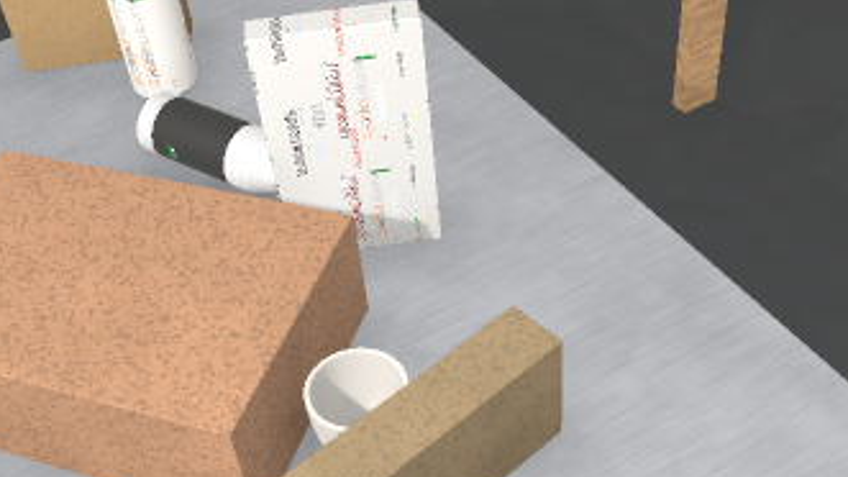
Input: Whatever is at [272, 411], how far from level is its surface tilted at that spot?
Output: 90 deg.
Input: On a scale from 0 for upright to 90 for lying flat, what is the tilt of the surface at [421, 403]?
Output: 90 deg.
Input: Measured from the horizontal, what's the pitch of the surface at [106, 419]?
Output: 90 deg.
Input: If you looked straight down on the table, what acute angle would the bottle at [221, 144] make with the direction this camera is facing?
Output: 53 deg.
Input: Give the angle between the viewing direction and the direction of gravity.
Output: 46 deg.
